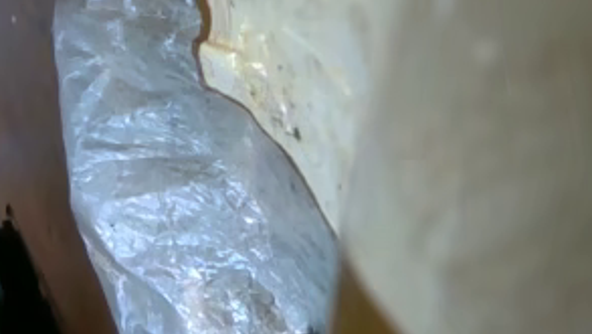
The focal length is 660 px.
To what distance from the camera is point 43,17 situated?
11.18 inches

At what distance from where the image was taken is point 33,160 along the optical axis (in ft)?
1.177

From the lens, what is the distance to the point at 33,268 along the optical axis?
1.392ft

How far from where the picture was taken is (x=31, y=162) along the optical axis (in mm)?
363

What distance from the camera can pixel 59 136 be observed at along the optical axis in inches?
11.92
